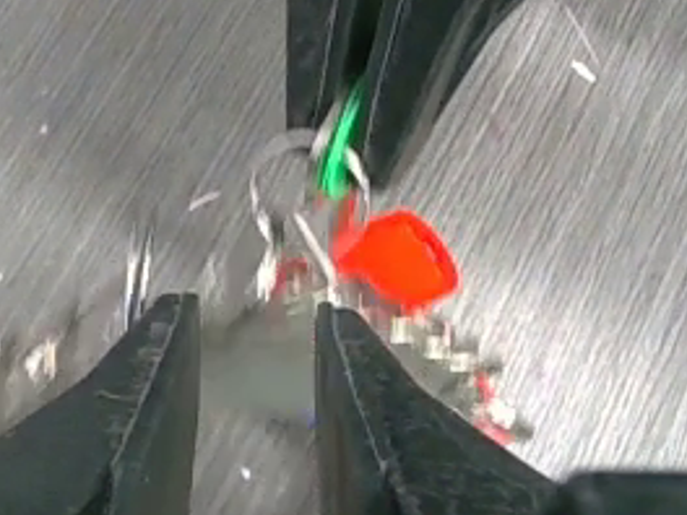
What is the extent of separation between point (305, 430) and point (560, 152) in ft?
0.373

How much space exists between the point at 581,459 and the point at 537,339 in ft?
0.115

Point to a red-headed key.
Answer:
[396,258]

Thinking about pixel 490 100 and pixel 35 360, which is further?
pixel 490 100

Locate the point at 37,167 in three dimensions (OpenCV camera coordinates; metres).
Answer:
(-0.088, -0.026, 0.286)

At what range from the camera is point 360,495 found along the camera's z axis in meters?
0.089

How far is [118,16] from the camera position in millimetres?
299

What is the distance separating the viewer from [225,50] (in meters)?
0.302

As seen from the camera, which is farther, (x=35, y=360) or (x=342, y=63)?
(x=35, y=360)

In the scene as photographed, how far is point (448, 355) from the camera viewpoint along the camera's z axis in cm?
29.1

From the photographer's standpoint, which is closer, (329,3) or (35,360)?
(329,3)

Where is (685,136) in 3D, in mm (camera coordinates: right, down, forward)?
(105, -37, 320)

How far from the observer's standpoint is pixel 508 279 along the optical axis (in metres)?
0.301

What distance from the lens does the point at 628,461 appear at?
0.967ft

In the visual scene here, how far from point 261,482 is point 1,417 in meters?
0.072

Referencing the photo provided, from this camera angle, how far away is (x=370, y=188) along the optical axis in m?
0.147

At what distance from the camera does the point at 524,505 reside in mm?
78

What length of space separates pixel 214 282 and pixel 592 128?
0.408ft
